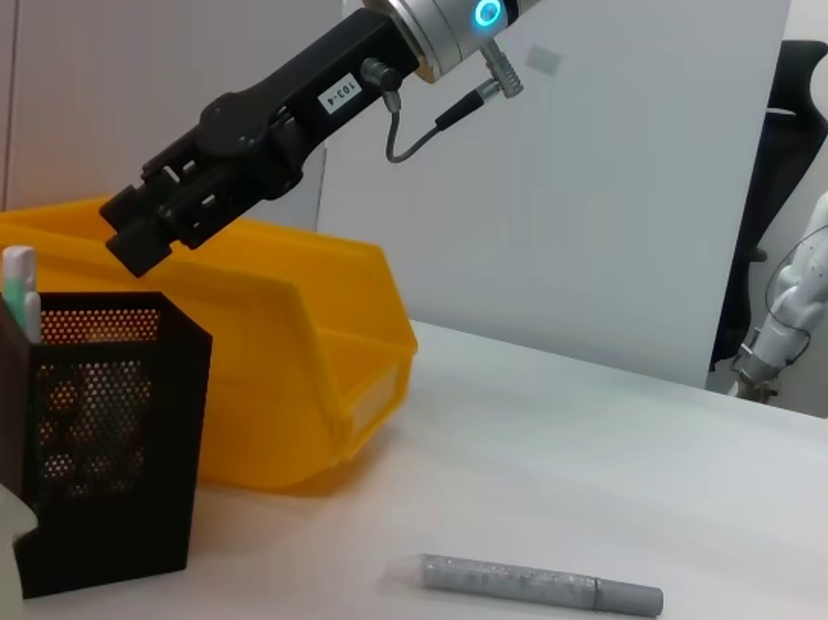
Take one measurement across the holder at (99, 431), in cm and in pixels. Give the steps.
True span: about 12.9 cm
Edges: (105, 293), (105, 584)
Span in the image = 584 - 293 = 291 px
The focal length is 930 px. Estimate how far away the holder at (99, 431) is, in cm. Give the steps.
Distance = focal length * true span / span in the image = 930 * 12.9 / 291 = 41.2 cm
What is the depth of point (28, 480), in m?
0.37
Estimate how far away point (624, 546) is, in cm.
50.8
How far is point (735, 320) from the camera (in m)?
2.35
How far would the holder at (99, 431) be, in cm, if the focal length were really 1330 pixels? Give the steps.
Distance = focal length * true span / span in the image = 1330 * 12.9 / 291 = 59.0 cm
